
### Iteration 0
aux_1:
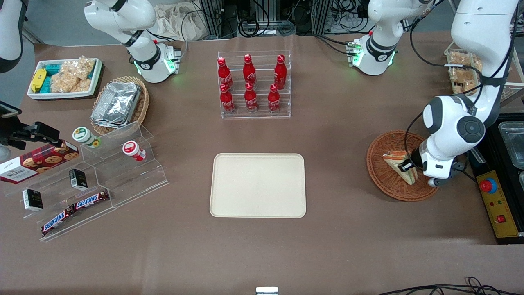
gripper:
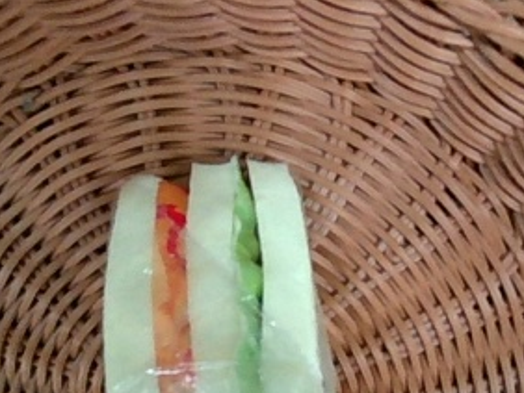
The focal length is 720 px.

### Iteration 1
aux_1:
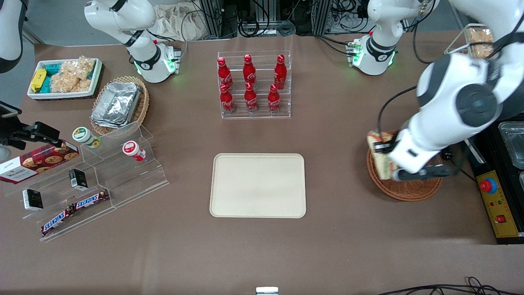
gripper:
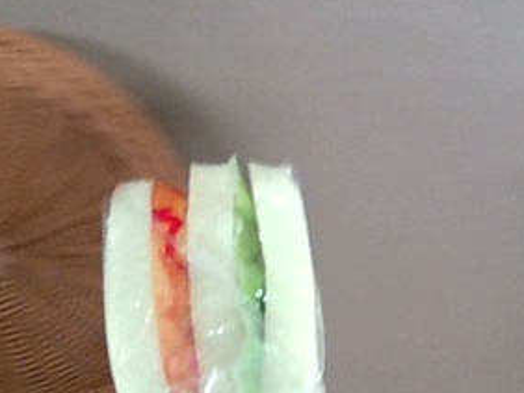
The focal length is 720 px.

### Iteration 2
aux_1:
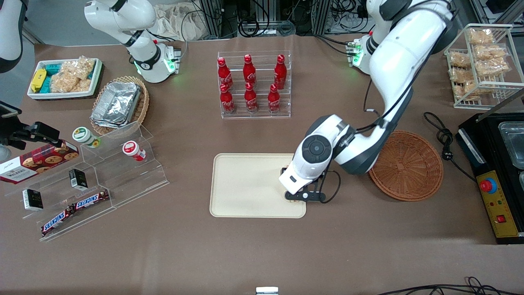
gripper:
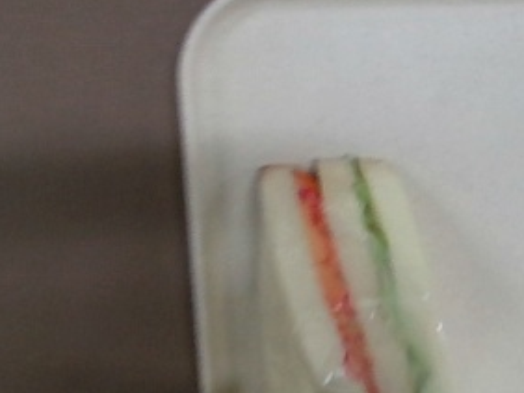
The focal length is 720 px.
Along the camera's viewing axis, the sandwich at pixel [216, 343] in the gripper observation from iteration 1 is 5.9 in out.
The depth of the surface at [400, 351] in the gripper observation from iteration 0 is 8.3 in.
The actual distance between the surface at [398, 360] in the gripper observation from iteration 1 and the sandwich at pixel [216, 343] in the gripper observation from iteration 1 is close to 14.0 in.
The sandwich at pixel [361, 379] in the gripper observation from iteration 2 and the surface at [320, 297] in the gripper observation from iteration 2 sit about 1.1 in from each other.
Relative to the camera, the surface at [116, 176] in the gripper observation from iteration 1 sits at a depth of 17.7 in.
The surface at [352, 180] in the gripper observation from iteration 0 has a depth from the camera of 8.1 in.
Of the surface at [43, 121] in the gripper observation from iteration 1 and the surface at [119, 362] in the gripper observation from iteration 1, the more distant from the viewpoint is the surface at [43, 121] in the gripper observation from iteration 1.
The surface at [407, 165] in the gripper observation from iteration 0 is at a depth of 8.1 in.
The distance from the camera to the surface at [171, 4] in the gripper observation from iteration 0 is 7.6 in.
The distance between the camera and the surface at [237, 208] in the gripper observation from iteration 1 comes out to 6.8 in.
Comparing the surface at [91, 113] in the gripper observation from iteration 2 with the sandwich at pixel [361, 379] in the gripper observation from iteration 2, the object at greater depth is the surface at [91, 113] in the gripper observation from iteration 2.
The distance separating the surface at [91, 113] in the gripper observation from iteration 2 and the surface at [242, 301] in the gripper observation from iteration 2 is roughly 3.5 in.
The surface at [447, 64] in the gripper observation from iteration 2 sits 10.1 in from the camera.
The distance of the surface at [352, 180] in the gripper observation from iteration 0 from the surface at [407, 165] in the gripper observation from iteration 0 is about 0.7 in.
